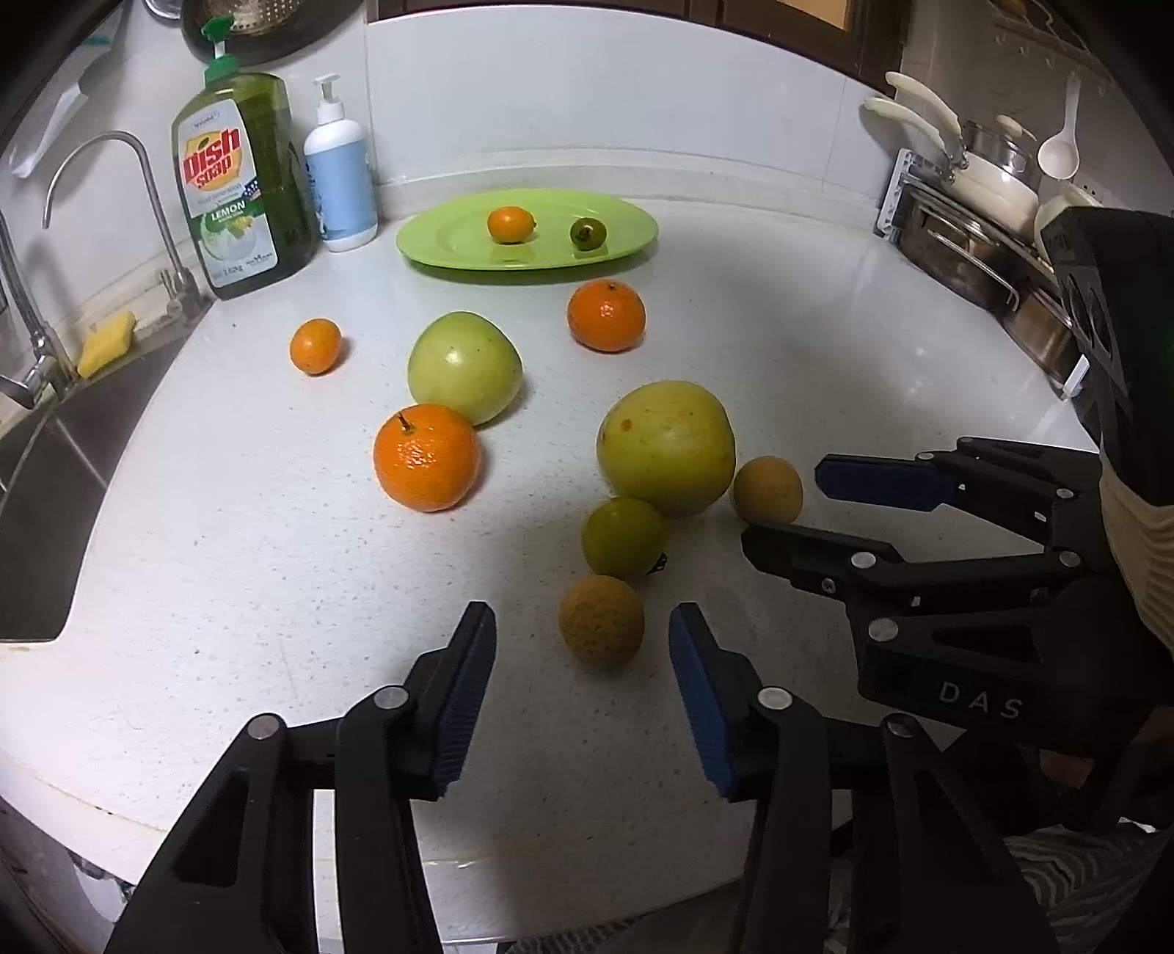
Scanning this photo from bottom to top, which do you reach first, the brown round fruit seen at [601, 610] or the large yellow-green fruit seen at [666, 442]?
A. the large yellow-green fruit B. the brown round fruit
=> B
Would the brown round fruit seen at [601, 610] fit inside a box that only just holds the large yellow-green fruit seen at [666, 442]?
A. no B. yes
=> B
